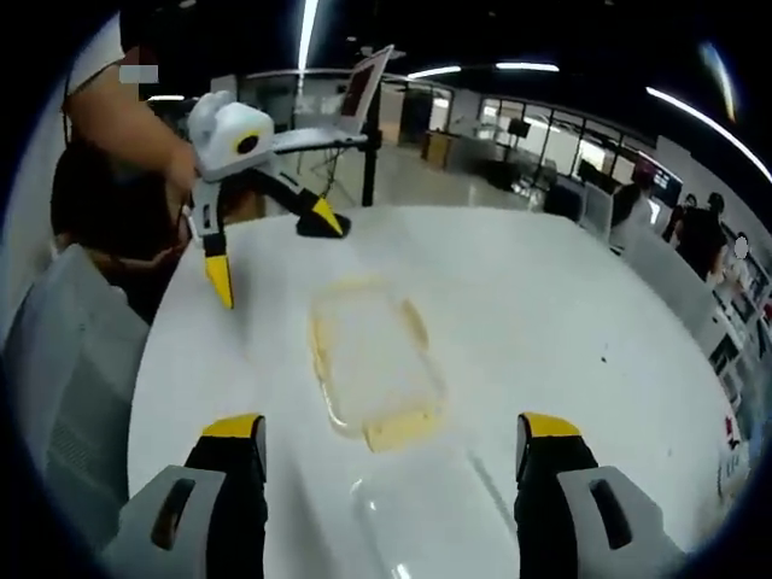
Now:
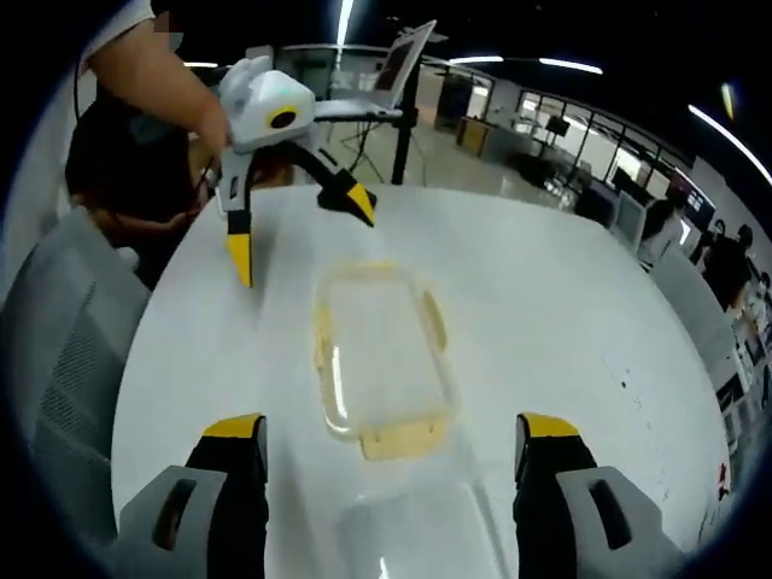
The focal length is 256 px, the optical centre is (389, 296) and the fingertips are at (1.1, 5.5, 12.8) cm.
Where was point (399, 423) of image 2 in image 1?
[396, 415]
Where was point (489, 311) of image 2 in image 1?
[465, 312]
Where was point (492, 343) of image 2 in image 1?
[472, 339]
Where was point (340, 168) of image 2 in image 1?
[302, 188]
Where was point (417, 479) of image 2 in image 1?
[419, 460]
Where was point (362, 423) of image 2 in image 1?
[365, 419]
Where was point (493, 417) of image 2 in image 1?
[483, 402]
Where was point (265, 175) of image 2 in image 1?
[236, 203]
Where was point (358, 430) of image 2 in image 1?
[362, 424]
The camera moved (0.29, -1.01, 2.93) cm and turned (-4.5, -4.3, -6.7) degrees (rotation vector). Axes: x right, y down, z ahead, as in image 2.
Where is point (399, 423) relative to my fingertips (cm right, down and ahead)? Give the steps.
In image 1: (396, 415)
Lens distortion: small
Corrected for the turn = (396, 415) rotated by (4.5, 4.3, 6.7) degrees = (402, 393)
Disparity in y = 393 - 423 = -30 px
Pixels from centre = 393 - 296 = 97 px
Depth = (focal length * move down - pixels from centre * move ahead) / disparity = (256 * (-1.01) - 97 * 2.93) / (-30) = (-258.56 - 284.21) / (-30) = -542.77 / (-30) = 18.1 cm
Right of the camera: about 0.7 cm
Down from the camera: about 9.8 cm
From the fingertips = (right, down, depth) - fingertips = (0.7, 9.8, 18.1) - (1.1, 5.5, 12.8) = (-0.4, 4.3, 5.3) cm
Between the fingers? no
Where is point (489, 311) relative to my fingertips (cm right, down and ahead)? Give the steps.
In image 1: (465, 312)
Lens distortion: small
Corrected for the turn = (465, 312) rotated by (4.5, 4.3, 6.7) degrees = (485, 302)
Disparity in y = 302 - 311 = -9 px, too small to triangulate
Estimated depth: about 28.1 cm
Right of the camera: about 11.5 cm
Down from the camera: about 1.7 cm
From the fingertips = (right, down, depth) - fingertips = (11.5, 1.7, 28.1) - (1.1, 5.5, 12.8) = (10.4, -3.8, 15.3) cm
Between the fingers? no
